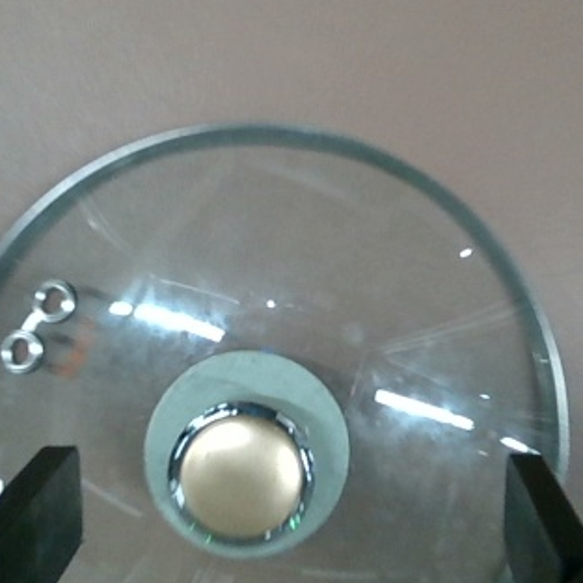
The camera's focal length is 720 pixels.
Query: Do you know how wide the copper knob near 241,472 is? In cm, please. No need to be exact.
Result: My estimate is 4 cm.
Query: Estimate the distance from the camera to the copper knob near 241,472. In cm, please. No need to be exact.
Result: Somewhere near 22 cm.
